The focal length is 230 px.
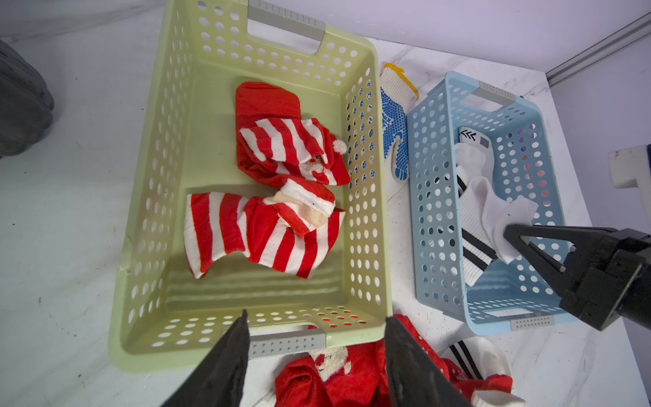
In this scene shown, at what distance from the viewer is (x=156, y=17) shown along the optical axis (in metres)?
0.269

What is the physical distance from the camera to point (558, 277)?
222 mm

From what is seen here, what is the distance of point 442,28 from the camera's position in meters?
0.416

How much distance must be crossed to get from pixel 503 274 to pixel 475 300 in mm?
96

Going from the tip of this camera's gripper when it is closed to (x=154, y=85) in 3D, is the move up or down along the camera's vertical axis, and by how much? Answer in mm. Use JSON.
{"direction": "up", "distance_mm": 134}

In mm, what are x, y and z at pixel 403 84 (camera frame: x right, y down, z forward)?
(134, -175, 369)

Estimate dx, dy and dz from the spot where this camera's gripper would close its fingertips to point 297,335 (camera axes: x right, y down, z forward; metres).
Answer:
(-0.019, 0.050, 0.087)

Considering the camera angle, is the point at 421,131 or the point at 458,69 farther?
the point at 458,69

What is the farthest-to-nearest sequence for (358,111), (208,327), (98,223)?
(358,111) → (98,223) → (208,327)

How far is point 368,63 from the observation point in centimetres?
27.0

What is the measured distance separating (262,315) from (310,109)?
0.243 metres

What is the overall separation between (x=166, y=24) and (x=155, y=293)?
211mm

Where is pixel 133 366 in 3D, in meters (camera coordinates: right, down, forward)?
(-0.116, 0.097, 0.142)

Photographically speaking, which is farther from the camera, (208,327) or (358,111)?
(358,111)

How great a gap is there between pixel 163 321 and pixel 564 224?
50.5 cm

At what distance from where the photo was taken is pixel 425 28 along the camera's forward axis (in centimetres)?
41.0

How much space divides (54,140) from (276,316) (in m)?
0.263

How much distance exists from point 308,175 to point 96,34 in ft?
0.873

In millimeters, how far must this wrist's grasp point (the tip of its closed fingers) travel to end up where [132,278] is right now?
142

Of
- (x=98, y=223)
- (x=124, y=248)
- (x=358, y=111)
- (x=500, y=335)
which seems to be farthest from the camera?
(x=500, y=335)

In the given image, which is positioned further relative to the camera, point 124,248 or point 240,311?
point 240,311

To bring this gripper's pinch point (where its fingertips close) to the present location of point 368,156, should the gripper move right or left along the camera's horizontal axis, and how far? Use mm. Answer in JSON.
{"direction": "right", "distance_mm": 54}

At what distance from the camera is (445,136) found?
286mm

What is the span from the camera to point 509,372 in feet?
0.971

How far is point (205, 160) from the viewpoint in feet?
0.841

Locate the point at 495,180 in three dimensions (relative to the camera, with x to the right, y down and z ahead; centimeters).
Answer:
(31.7, -3.3, 41.2)

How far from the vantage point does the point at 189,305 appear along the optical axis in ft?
0.743
